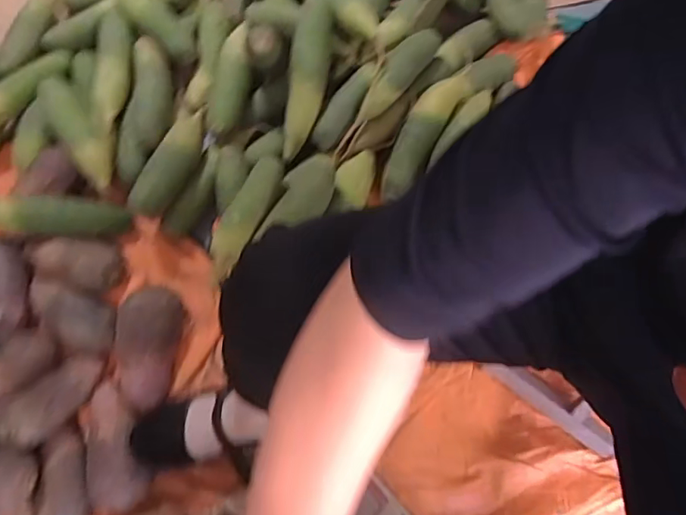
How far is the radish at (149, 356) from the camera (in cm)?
70.3
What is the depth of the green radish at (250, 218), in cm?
74.1
